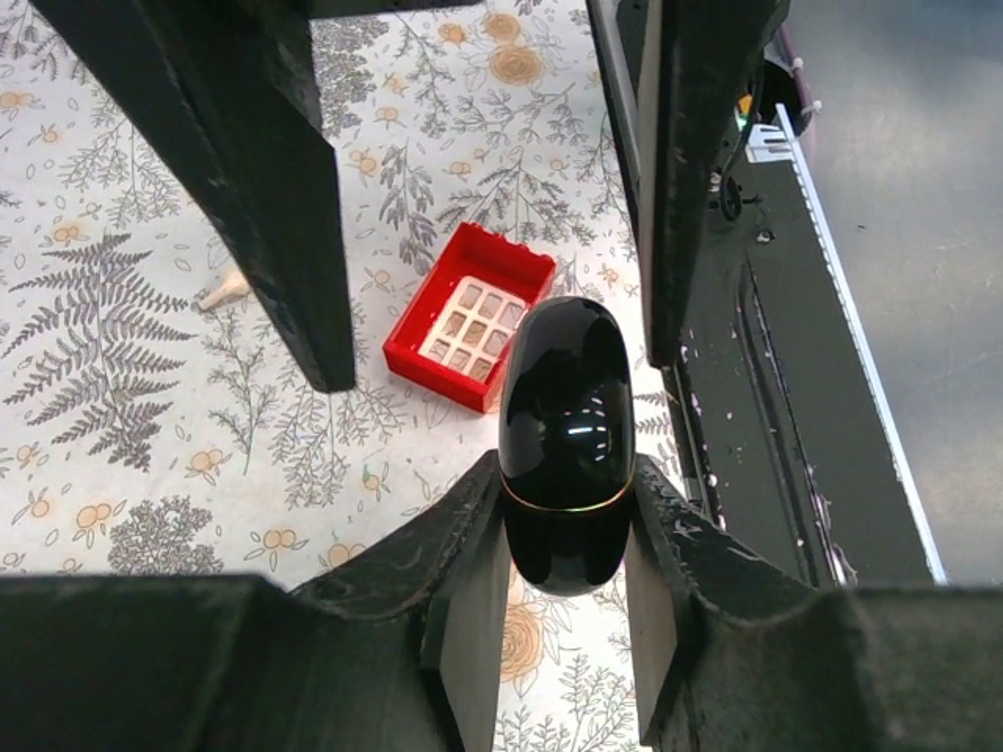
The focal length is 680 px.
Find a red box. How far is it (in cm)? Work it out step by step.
Location: (511, 273)
Endpoints: (432, 389), (503, 239)
Apparent size = sqrt((503 - 432)^2 + (389 - 239)^2) = 166 px
Real size: about 10.3 cm
Distance = focal length * real size / apparent size = 680 * 10.3 / 166 = 42.2 cm
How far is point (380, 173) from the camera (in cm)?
45.6
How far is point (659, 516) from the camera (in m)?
0.102
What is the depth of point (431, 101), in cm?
48.6
